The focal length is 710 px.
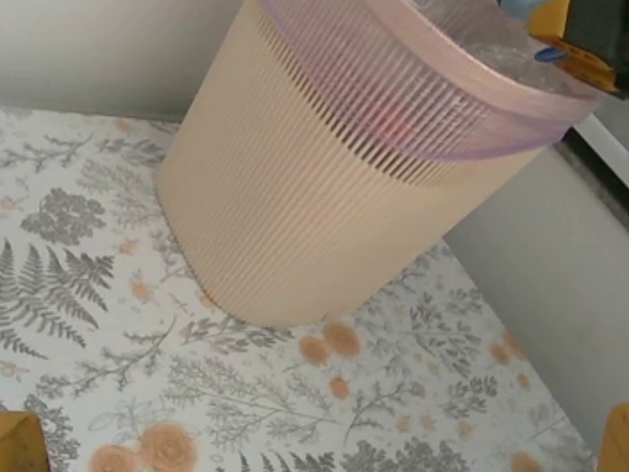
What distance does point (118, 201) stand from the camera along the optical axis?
23.90 inches

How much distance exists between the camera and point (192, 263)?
596 mm

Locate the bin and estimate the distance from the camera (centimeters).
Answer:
(333, 163), 47.0 centimeters

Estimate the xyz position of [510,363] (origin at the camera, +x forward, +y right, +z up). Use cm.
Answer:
(78.3, 21.4, -13.9)

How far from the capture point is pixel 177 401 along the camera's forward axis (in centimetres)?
51.1

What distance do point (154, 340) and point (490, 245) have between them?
23.06 inches

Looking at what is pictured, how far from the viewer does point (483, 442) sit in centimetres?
67.0

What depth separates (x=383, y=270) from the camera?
0.597 m

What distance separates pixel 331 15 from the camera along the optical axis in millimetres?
443

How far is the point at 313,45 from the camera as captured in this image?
1.504 ft

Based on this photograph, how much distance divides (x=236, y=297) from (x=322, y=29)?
231 mm

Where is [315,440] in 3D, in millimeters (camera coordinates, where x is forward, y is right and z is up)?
(559, 1, -158)

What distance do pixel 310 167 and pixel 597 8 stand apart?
0.210 m

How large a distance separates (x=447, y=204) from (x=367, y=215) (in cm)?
6.8

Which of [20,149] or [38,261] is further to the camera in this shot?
[20,149]

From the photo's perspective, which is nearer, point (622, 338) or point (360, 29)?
point (360, 29)

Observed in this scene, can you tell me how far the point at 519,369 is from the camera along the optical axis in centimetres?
78.4

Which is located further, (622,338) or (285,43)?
(622,338)
